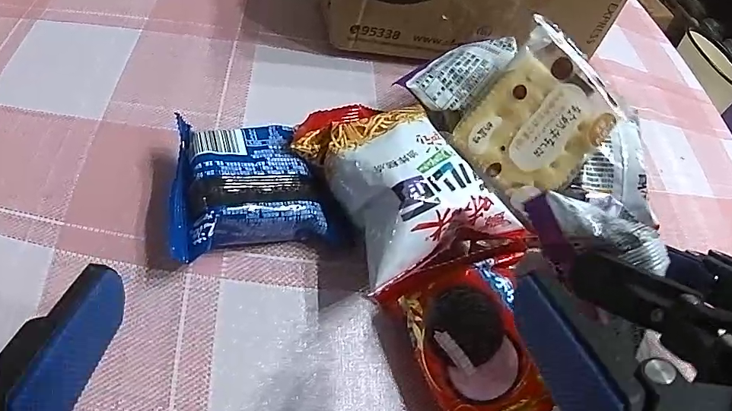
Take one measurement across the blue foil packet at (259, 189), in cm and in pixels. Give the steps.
True size ~ 7.5 cm
Edges: (171, 189), (326, 189)
Size in pixels = 326 - 171 = 155 px
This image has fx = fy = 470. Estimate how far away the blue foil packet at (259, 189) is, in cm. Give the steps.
Distance = focal length * true size / size in pixels = 470 * 7.5 / 155 = 22.7 cm
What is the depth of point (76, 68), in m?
0.282
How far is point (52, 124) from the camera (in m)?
0.249
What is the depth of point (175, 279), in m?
0.207
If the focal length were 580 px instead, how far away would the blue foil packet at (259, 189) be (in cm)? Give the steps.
Distance = focal length * true size / size in pixels = 580 * 7.5 / 155 = 28.1 cm
